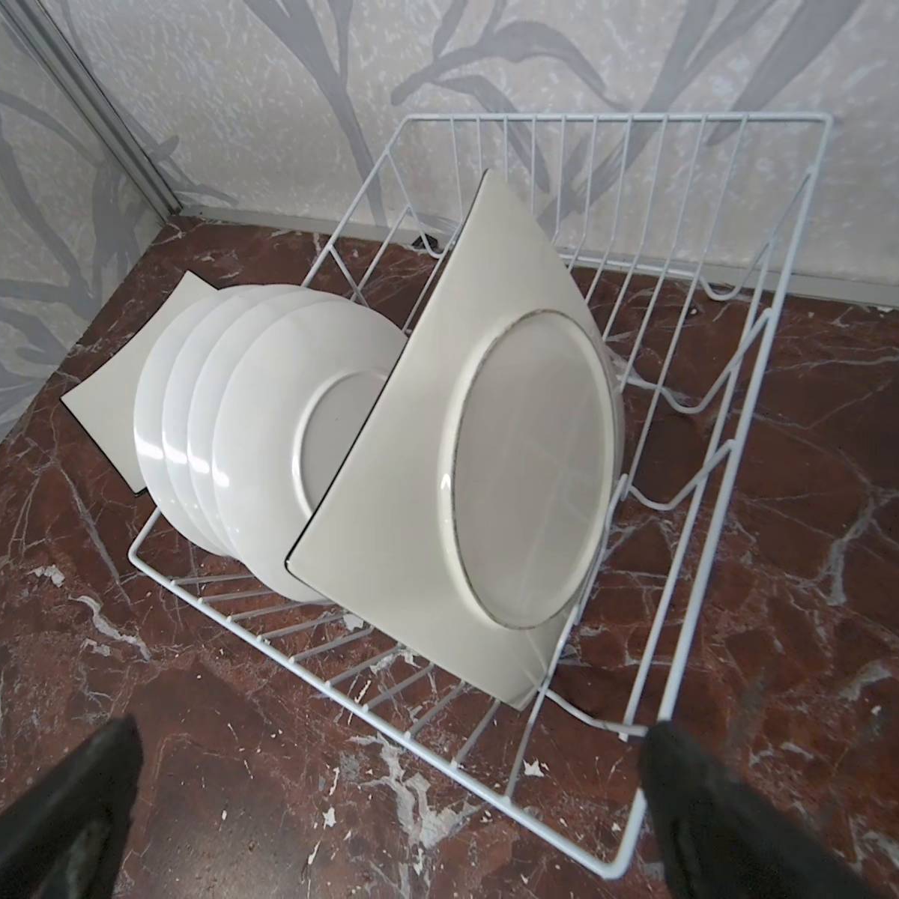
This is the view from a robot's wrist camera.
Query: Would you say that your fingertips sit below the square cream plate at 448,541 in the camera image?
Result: Yes
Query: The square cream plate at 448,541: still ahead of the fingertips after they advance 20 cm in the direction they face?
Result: No
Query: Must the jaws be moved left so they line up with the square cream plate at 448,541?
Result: No
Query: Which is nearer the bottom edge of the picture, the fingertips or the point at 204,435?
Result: The fingertips
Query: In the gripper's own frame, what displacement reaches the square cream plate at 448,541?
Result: 3.1 cm right, then 4.6 cm down, then 12.2 cm forward
